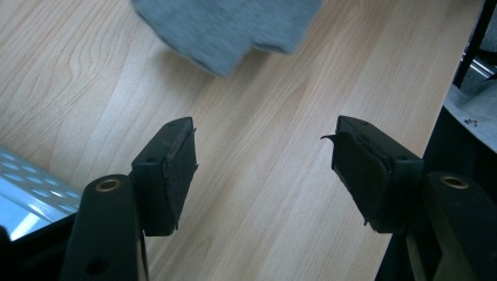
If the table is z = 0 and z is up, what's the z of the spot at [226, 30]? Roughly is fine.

~5 centimetres

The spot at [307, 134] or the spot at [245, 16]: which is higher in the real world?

the spot at [245, 16]

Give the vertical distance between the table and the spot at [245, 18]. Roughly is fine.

~4 centimetres

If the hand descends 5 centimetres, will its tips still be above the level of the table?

yes

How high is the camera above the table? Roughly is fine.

~19 centimetres

